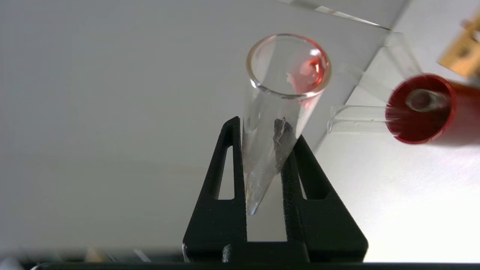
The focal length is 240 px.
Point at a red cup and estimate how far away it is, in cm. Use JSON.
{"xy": [445, 126], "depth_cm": 26.0}
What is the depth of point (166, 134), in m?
0.51
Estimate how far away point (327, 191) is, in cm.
8.3
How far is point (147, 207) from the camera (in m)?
0.66
